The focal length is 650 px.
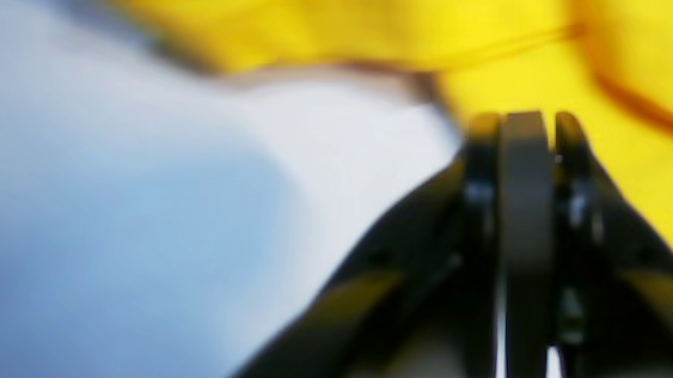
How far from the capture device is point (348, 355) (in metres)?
0.071

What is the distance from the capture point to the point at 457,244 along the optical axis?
9.1cm

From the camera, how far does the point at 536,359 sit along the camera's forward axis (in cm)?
9.4

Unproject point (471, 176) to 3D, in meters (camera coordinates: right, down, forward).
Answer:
(0.021, -0.002, 0.098)

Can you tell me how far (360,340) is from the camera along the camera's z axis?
0.073 metres

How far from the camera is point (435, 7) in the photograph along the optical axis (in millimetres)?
185

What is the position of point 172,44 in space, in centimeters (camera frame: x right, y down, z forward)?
(-4.2, -3.9, 19.6)

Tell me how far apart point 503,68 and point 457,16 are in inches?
0.81

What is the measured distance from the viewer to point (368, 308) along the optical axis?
7.7 centimetres

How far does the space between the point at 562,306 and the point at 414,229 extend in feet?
0.082

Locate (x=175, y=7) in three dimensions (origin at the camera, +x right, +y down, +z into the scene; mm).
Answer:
(-39, -47, 185)

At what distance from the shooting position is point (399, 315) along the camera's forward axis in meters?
0.079

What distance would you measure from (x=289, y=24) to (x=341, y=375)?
0.135 metres

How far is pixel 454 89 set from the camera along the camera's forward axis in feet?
0.609

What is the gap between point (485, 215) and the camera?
9.5cm
